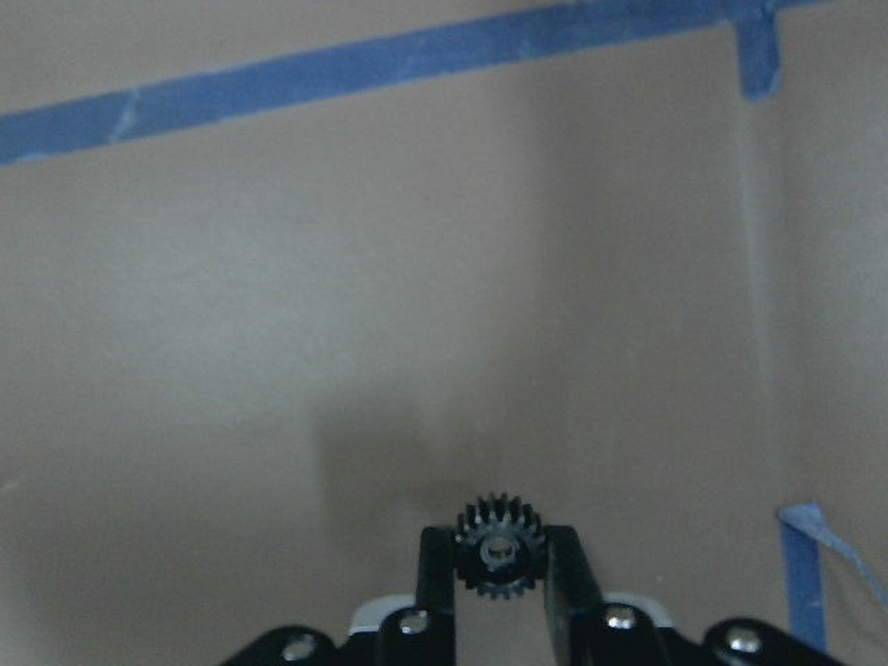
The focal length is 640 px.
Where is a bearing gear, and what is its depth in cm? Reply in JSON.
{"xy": [501, 537], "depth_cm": 15.3}
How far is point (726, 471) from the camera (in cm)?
17.6
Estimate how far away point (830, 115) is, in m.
0.160
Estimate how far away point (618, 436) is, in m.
0.172
